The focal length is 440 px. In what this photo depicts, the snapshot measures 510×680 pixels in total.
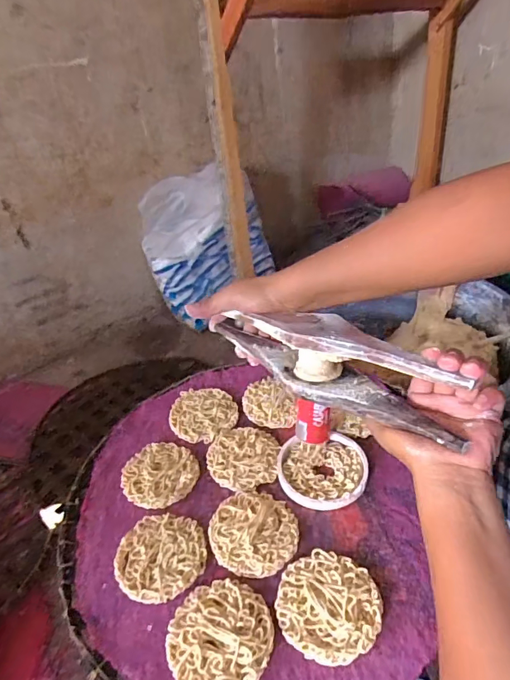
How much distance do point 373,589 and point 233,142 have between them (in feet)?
2.522

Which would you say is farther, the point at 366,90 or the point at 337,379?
the point at 366,90

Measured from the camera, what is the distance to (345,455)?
44.4 cm

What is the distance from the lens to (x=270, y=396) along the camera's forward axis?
1.677 feet

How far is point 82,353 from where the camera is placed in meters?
1.002

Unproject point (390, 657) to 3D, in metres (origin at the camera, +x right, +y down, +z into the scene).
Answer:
(0.093, 0.218, 0.302)

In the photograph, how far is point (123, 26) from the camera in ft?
2.728

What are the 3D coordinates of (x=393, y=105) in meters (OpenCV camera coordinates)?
(0.416, -0.703, 1.321)

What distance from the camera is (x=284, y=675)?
0.304 meters

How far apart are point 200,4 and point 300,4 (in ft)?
0.705

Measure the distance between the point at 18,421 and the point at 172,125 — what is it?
689 millimetres

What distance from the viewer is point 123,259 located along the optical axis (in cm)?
100.7

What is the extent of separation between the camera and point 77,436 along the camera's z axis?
769 mm

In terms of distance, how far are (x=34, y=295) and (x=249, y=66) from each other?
2.389 feet

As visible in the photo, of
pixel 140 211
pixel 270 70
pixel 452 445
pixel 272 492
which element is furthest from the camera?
pixel 270 70

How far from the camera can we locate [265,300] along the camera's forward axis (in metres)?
0.427

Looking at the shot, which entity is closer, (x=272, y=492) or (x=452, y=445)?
(x=452, y=445)

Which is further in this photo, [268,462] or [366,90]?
[366,90]

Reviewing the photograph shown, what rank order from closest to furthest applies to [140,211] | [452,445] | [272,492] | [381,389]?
[452,445] < [381,389] < [272,492] < [140,211]

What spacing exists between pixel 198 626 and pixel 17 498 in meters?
0.490

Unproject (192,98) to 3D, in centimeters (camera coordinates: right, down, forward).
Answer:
(-13.8, -53.0, 96.5)

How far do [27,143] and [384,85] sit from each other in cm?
98.7

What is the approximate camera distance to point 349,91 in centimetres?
124.8
